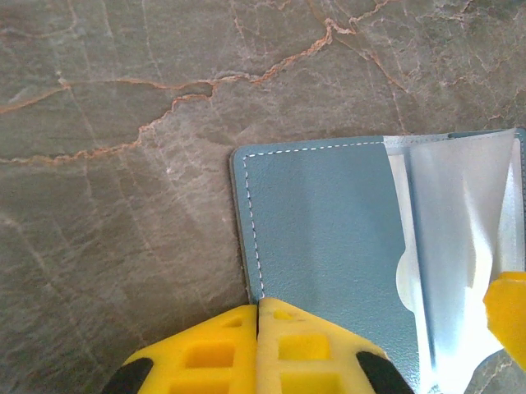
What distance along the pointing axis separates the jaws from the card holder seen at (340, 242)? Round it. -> 0.02 m along the approach axis.
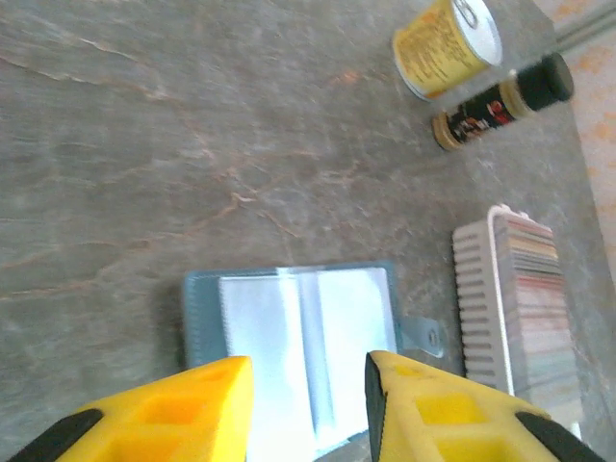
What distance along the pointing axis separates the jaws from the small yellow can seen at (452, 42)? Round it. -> 0.27 m along the approach axis.
